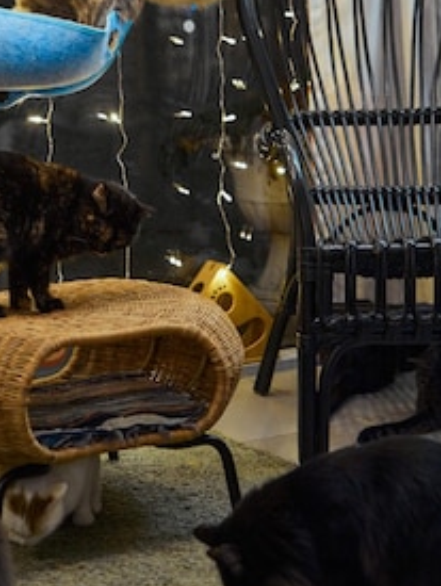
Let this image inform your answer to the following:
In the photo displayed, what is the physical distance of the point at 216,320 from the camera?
105 inches

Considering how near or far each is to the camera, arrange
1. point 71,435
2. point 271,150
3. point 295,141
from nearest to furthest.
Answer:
point 71,435
point 295,141
point 271,150

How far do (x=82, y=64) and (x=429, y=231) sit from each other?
81 centimetres

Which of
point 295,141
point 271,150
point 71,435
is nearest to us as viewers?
point 71,435

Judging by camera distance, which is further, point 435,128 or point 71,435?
point 435,128

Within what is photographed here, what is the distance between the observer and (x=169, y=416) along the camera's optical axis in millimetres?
2646

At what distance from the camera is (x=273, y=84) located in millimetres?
2888

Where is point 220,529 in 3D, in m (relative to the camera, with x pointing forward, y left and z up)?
(2.28, 0.00, -0.36)

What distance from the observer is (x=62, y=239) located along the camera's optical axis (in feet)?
9.00

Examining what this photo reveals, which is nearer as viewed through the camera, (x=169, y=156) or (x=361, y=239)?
(x=361, y=239)

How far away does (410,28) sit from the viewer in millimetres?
3739

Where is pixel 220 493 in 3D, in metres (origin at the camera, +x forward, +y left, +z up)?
(2.93, 0.00, -0.40)

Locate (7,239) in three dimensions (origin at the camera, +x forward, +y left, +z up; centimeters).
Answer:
(267, 40, 10)

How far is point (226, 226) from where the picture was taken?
407 cm

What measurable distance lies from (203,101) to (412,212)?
1121 millimetres

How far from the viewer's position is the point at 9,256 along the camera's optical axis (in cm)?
269

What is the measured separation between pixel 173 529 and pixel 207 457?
48 cm

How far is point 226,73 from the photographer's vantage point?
13.1ft

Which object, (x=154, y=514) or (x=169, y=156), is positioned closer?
(x=154, y=514)

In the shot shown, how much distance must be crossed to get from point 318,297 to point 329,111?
554 mm

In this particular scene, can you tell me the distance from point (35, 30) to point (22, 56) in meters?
0.05

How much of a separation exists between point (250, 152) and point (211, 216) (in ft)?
0.70

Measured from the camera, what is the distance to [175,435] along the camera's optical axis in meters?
2.57
